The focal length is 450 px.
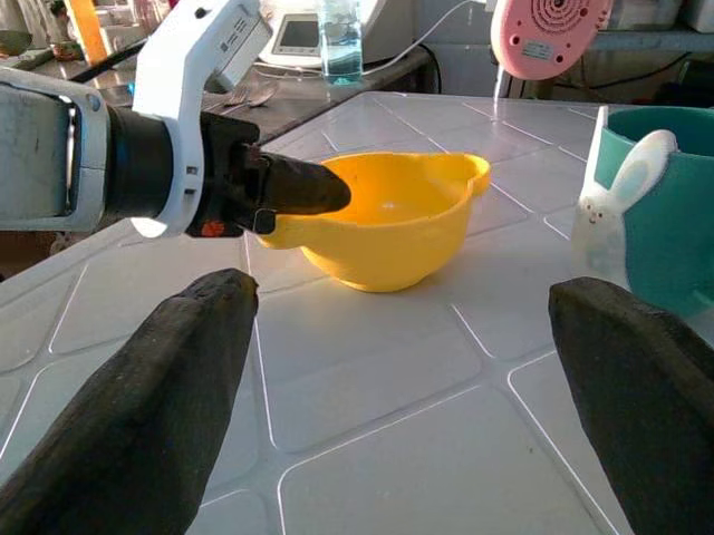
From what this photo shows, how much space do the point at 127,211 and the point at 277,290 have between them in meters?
0.110

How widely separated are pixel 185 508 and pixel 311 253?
7.14 inches

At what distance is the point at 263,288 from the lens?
0.278 m

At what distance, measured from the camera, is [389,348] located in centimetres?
23.0

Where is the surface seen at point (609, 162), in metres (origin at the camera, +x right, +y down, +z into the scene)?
(0.116, -0.045, 0.207)

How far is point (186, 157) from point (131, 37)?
3.316 feet

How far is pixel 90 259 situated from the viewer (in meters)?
0.316

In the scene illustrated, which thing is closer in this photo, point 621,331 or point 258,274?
point 621,331

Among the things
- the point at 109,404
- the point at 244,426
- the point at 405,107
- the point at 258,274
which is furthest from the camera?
the point at 405,107

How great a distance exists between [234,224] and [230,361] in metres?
0.143

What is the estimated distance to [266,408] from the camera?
201 mm

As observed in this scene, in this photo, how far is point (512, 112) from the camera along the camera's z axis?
592 mm

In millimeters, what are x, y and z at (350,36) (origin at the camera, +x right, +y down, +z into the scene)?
(-10, -359, 723)

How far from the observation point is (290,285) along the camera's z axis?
0.916ft

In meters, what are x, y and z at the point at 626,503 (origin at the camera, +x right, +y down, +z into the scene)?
(0.045, 0.040, 0.075)

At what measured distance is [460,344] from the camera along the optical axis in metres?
0.231

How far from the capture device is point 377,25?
80.5cm

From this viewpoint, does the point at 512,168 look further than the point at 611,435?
Yes

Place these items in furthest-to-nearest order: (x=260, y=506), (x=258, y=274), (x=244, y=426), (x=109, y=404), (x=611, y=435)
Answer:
1. (x=258, y=274)
2. (x=244, y=426)
3. (x=260, y=506)
4. (x=611, y=435)
5. (x=109, y=404)

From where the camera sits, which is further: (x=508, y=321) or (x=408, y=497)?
(x=508, y=321)

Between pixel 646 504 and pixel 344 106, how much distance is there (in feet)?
2.141

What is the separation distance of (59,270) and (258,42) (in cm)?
21.2

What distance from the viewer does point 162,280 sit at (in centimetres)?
29.0
